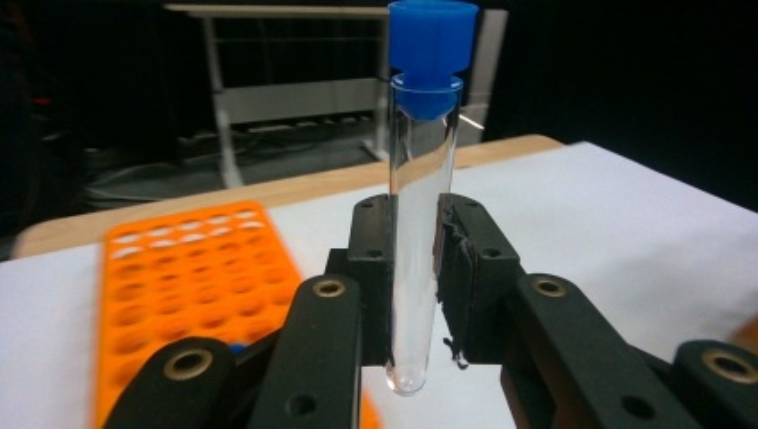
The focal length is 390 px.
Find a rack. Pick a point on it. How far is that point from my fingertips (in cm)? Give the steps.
Where the fingertips would meet: pixel (415, 237), depth ≈ 11.2 cm
Rack: pixel (192, 276), depth ≈ 26.8 cm
Forward = object depth − fingertip depth = 26.8 − 11.2 = 15.6 cm
Right of the fingertips ≈ -14.0 cm
Down from the fingertips ≈ 3.6 cm
Straight-line distance = √(forward² + right² + down²) = √(15.6² + (-14.0)² + 3.6²) = 21.3 cm
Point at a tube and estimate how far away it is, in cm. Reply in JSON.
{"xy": [421, 204], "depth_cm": 7.9}
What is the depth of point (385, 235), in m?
0.086
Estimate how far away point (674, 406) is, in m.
0.046
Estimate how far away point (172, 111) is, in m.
1.458
